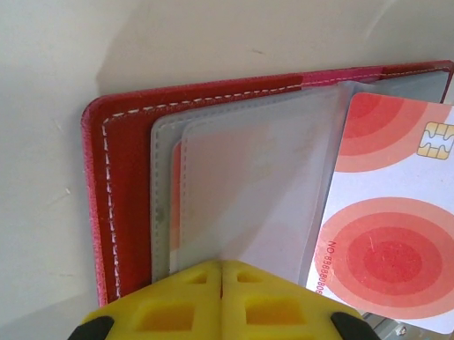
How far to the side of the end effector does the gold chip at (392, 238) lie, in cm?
5.8 to the right

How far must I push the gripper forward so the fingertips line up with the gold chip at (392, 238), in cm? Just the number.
2.4

